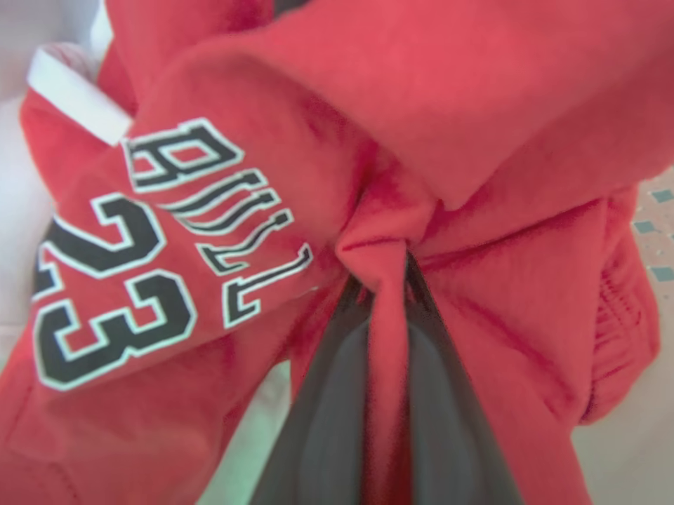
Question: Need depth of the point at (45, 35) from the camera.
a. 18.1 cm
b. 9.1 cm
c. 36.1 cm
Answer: b.

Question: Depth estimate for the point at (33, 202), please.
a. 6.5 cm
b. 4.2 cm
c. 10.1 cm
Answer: c.

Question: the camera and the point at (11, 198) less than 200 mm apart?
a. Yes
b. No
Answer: a.

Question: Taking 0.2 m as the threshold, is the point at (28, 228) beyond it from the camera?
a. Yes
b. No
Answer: b.

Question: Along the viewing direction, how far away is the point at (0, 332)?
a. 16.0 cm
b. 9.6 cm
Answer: b.

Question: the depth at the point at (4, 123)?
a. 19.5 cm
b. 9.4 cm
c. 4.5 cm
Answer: b.

